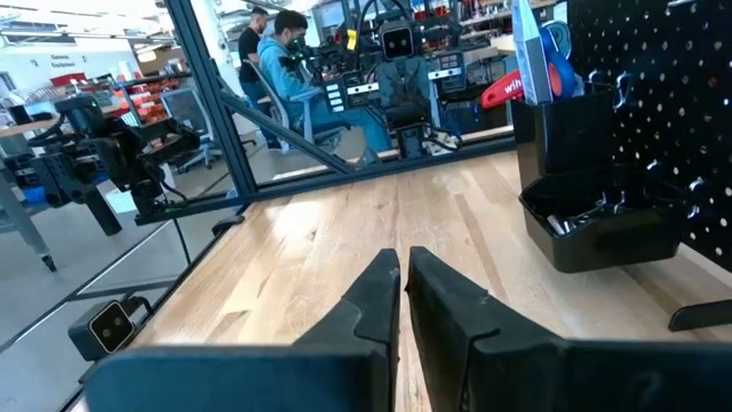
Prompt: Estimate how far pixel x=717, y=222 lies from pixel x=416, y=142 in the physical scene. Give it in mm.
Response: 470 millimeters

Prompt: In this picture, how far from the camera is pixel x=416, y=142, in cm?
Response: 70.6 centimeters

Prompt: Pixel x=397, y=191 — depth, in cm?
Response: 60.0 centimeters

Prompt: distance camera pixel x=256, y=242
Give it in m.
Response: 0.552 meters

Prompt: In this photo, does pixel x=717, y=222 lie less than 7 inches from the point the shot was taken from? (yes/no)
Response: No

